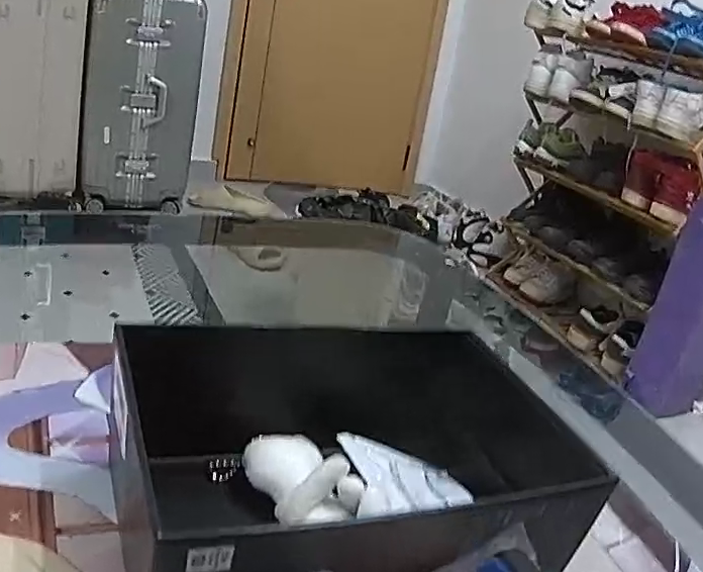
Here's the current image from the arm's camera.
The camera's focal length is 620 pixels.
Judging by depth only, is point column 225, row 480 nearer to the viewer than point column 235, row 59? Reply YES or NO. YES
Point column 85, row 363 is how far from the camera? Around 32.9 centimeters
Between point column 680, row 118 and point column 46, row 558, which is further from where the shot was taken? Point column 680, row 118
